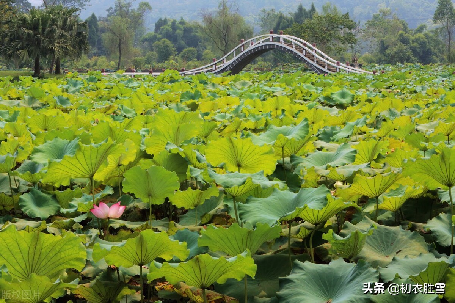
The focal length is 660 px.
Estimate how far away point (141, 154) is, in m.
3.56
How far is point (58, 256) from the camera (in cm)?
337.1
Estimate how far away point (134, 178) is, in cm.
344.2
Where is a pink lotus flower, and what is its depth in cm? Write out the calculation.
Pixel: (107, 211)
Endpoints: (90, 211), (124, 210)
Span in the image = √((124 - 90)² + (211 - 210)²) = 34 px
Actual span ≈ 17.4 cm
Distance = focal length · actual span / span in the image = 660 · 17.4 / 34 = 337.8 cm
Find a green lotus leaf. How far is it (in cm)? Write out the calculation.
Pixel: (206, 270)
Endpoints: (147, 275), (255, 265)
Span in the image = √((255 - 147)² + (275 - 265)²) = 108 px
Actual span ≈ 55.1 cm
Distance = focal length · actual span / span in the image = 660 · 55.1 / 108 = 336.7 cm
